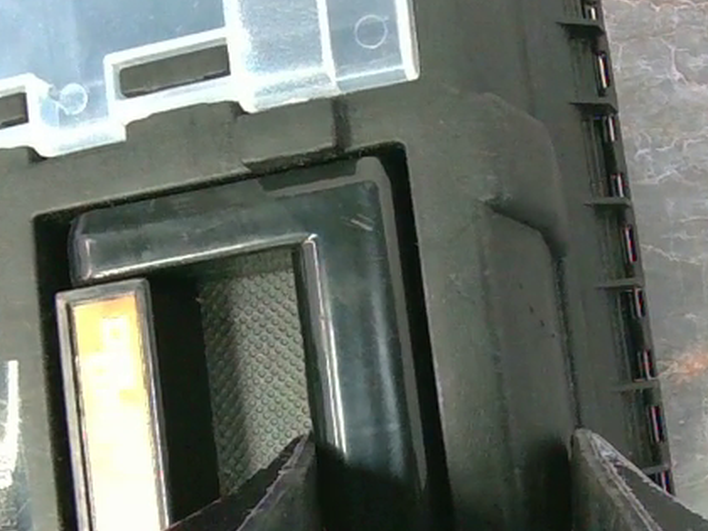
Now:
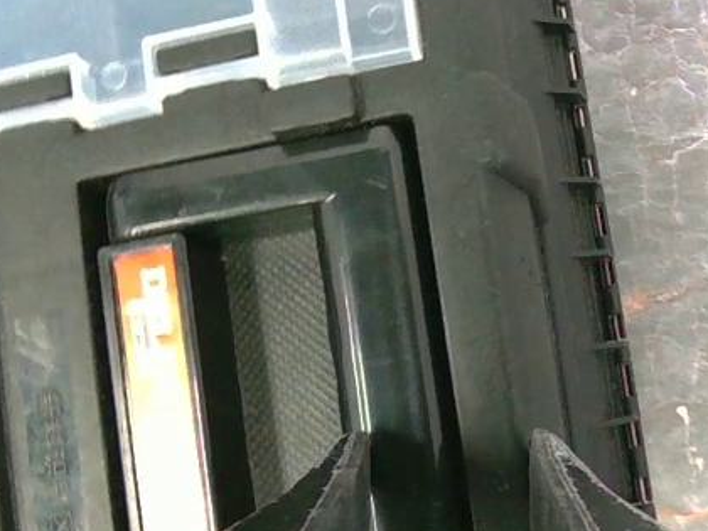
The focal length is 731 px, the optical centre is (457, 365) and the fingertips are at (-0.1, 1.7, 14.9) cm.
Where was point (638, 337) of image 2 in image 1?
[694, 399]
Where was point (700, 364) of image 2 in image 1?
out of view
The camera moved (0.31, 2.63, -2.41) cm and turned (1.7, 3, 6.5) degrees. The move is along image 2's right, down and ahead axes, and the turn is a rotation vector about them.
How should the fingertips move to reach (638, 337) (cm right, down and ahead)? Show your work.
Match in image 1: (694, 399)
Lens distortion: small
With the camera's turn undone = (694, 399) rotated by (-1.7, -3, -6.5) degrees = (656, 395)
Parallax in y = 395 - 337 = 58 px
Pixels from centre = 395 - 365 = 30 px
Depth = (focal length * move down - pixels from centre * move ahead) / parallax = (731 * 2.63 - 30 * (-2.41)) / 58 = (1922.53 - (-72.3)) / 58 = 1994.83 / 58 = 34.4 cm
Right of the camera = (x - centre x) * depth / focal length = (638 - 457) * 34.4 / 731 = 8.5 cm
Down from the camera = (y - centre y) * depth / focal length = (337 - 365) * 34.4 / 731 = -1.3 cm
From the fingertips = (right, down, depth) - fingertips = (8.5, -1.3, 34.4) - (-0.1, 1.7, 14.9) = (8.6, -3.0, 19.5) cm
If I closed now, would that point be between the fingertips? no
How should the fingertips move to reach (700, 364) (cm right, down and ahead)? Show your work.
Match in image 1: out of view, so can't triangulate
Depth: about 34.3 cm
Right of the camera = (x - centre x) * depth / focal length = (700 - 457) * 34.3 / 731 = 11.4 cm
Down from the camera = (y - centre y) * depth / focal length = (364 - 365) * 34.3 / 731 = 0.0 cm
From the fingertips = (right, down, depth) - fingertips = (11.4, 0.0, 34.3) - (-0.1, 1.7, 14.9) = (11.5, -1.7, 19.4) cm
If I closed now, would that point be between the fingertips? no
